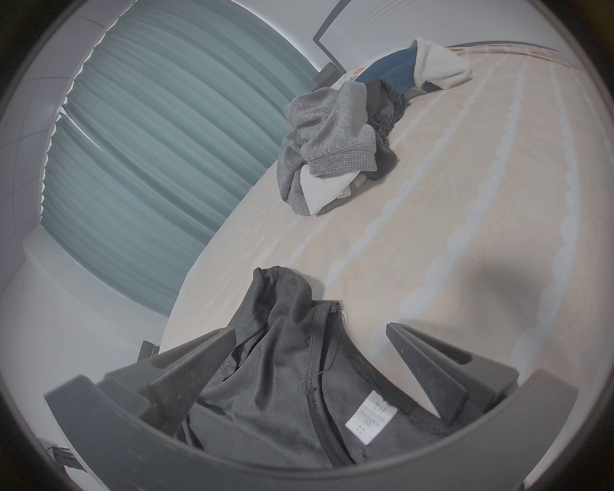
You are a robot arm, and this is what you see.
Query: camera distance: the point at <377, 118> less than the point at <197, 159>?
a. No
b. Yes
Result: b.
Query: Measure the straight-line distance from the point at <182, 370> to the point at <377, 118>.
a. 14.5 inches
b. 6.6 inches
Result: a.
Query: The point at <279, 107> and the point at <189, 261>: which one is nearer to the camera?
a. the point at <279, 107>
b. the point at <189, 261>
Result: a.
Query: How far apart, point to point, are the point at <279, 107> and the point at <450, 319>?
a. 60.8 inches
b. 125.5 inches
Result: a.
